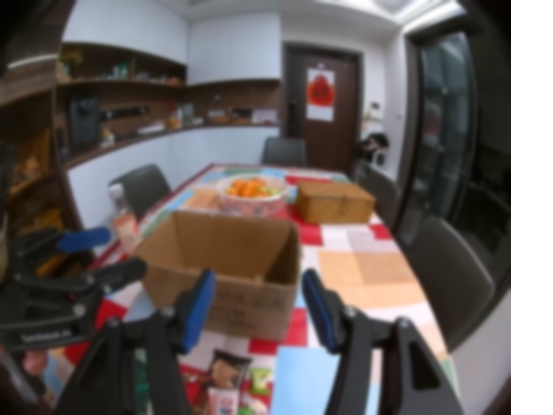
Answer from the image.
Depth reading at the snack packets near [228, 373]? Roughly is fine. It's roughly 0.21 metres from the lens.
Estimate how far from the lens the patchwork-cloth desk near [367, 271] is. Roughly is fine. 0.41 metres or so.
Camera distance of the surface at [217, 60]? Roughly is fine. Estimated at 1.51 metres.
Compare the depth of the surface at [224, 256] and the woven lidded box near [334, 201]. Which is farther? The woven lidded box near [334, 201] sits farther back.
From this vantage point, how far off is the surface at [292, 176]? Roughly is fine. Close to 1.05 metres.
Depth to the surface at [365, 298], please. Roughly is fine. The surface at [365, 298] sits about 0.35 metres away.
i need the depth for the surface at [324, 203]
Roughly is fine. I'd estimate 0.57 metres.
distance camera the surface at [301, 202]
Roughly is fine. That's 0.63 metres.
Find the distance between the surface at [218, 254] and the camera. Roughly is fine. Roughly 0.38 metres from the viewpoint.
